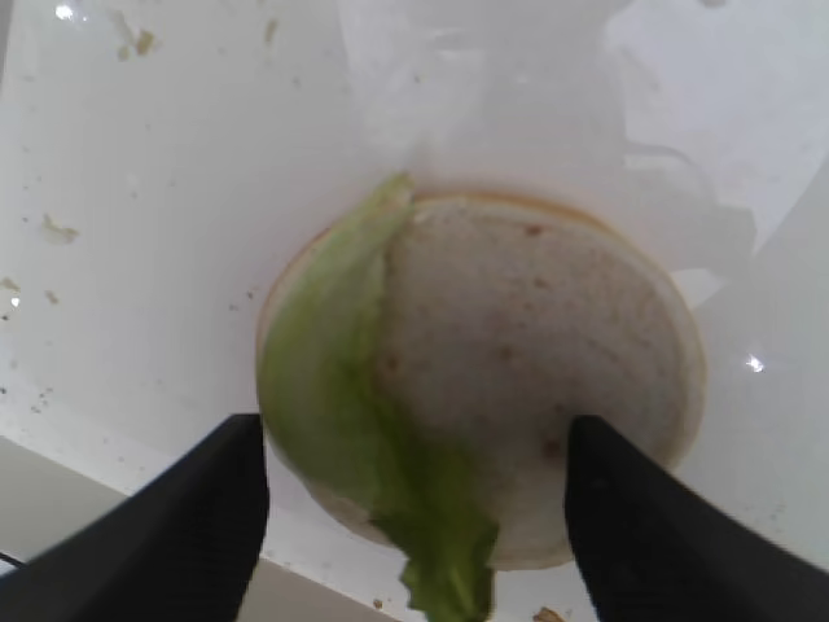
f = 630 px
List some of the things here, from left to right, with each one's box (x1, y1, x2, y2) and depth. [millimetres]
1. green leaf: [258, 176, 497, 622], 134 mm
2. round beige disc: [377, 194, 705, 570], 123 mm

